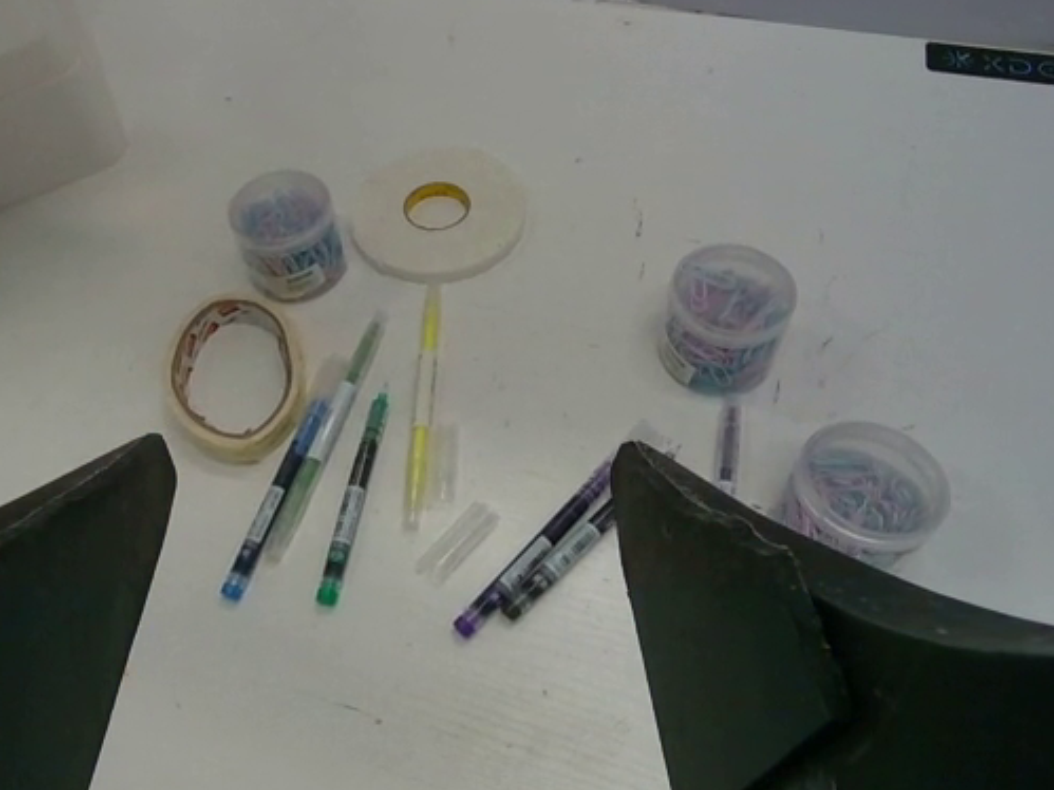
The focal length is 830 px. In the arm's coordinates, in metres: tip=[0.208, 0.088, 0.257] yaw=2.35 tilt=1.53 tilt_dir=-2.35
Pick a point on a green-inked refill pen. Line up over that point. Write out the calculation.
Green-inked refill pen: pixel (305, 482)
Going straight down, the gripper lands at: (472, 755)
Offset right in the picture ≈ -0.081 m
Offset up in the picture ≈ 0.128 m
Picture right, in the arm's axes = (cos(yaw), sin(yaw)) = (cos(2.35), sin(2.35)) = (-0.703, 0.711)
Picture up, in the arm's axes = (-sin(yaw), cos(yaw)) = (-0.711, -0.703)
Move = offset right × picture right + offset up × picture up = -0.081 × (-0.703, 0.711) + 0.128 × (-0.711, -0.703) = (-0.034, -0.148) m
Target = tip + move = (0.208, 0.088) + (-0.034, -0.148) = (0.174, -0.060) m
Length of the move = √((-0.034)² + (-0.148)²) = 0.152 m
Lined up already (within 0.02 m)? 0.152 ≥ 0.02, so no
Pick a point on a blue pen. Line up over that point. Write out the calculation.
Blue pen: pixel (332, 370)
Going straight down, the gripper lands at: (472, 755)
Offset right in the picture ≈ -0.073 m
Offset up in the picture ≈ 0.200 m
Picture right, in the arm's axes = (cos(yaw), sin(yaw)) = (cos(2.35), sin(2.35)) = (-0.703, 0.711)
Picture up, in the arm's axes = (-sin(yaw), cos(yaw)) = (-0.711, -0.703)
Move = offset right × picture right + offset up × picture up = -0.073 × (-0.703, 0.711) + 0.200 × (-0.711, -0.703) = (-0.091, -0.193) m
Target = tip + move = (0.208, 0.088) + (-0.091, -0.193) = (0.117, -0.105) m
Length of the move = √((-0.091)² + (-0.193)²) = 0.213 m
Lined up already (within 0.02 m)? 0.213 ≥ 0.02, so no
